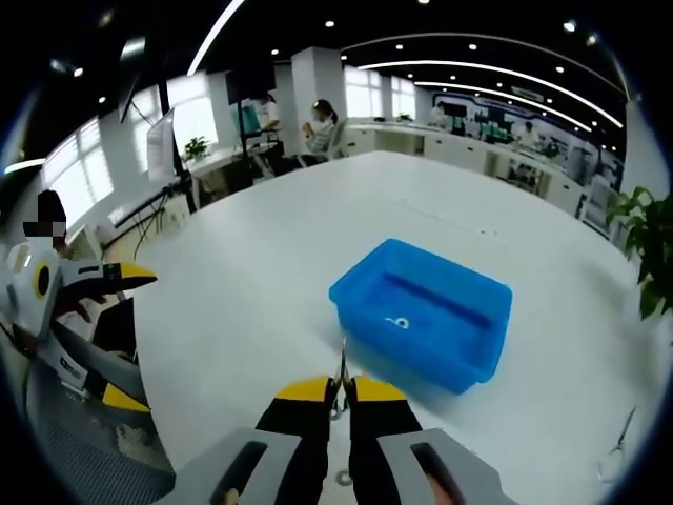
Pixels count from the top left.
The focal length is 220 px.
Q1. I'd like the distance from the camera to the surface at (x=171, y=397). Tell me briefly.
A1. Around 16 cm.

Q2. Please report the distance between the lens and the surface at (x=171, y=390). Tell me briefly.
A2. About 17 cm from the camera.

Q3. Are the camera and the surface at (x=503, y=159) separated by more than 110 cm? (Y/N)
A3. Y

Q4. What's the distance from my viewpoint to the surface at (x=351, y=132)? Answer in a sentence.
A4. I'd estimate 286 cm.

